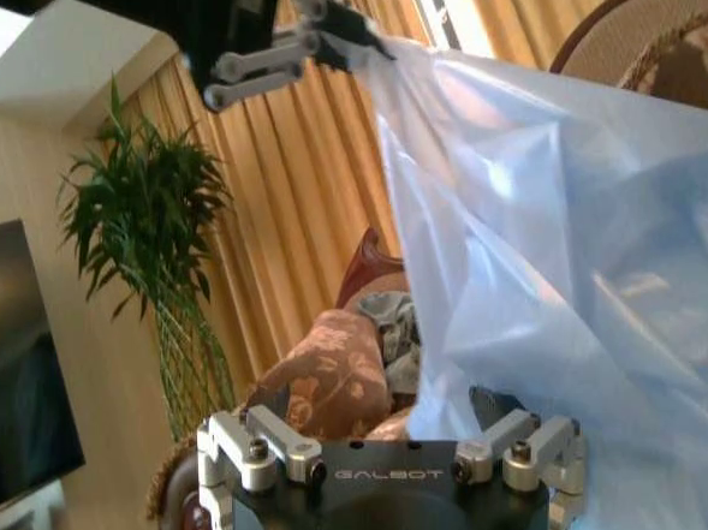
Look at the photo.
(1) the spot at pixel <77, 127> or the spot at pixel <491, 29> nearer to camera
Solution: The spot at pixel <491, 29> is the nearer one.
